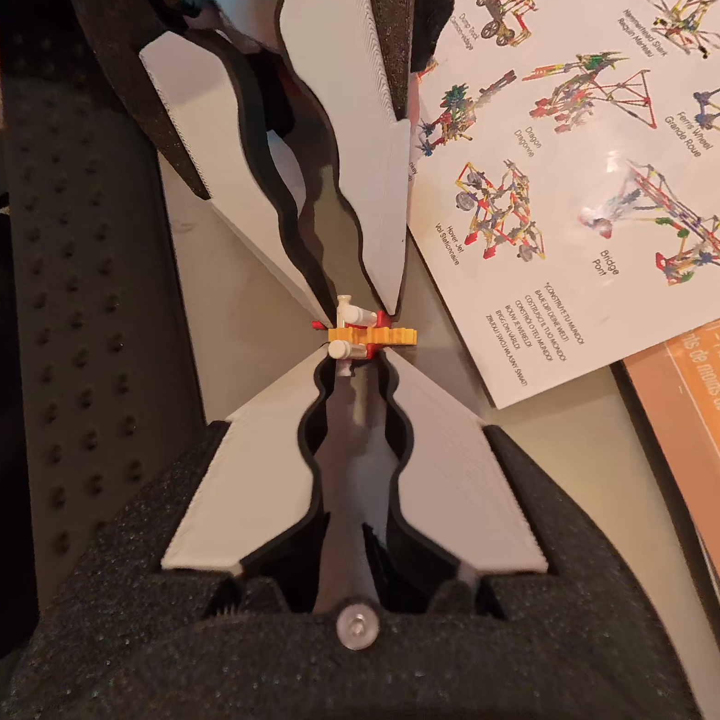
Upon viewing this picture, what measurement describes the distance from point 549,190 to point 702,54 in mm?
68

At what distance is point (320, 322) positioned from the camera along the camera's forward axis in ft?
0.545

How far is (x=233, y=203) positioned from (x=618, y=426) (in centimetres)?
15.9

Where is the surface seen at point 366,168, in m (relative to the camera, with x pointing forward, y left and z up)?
(0.120, -0.002, 0.059)

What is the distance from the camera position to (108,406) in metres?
0.178

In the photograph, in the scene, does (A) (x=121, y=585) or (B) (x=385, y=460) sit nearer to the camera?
(A) (x=121, y=585)

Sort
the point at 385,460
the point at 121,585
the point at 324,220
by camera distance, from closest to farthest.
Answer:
the point at 121,585 → the point at 385,460 → the point at 324,220

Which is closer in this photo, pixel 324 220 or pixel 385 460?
pixel 385 460

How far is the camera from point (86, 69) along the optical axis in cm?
23.9

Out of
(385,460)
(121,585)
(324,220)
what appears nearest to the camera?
(121,585)

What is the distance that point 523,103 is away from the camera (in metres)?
0.160

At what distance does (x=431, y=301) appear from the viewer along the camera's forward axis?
164 millimetres

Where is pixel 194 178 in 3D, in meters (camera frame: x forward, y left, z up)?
(0.132, 0.057, 0.061)

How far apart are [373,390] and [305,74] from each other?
10.9cm

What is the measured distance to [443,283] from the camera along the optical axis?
15.5 cm

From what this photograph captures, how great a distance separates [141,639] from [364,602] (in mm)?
112

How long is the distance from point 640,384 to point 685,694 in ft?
0.330

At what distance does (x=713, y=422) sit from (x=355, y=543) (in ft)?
0.428

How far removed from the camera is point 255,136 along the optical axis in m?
0.129

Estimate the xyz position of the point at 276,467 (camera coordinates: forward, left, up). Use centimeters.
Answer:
(8.0, 1.9, -2.4)

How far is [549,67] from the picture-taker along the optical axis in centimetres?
16.0

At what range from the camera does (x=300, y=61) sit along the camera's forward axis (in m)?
0.110
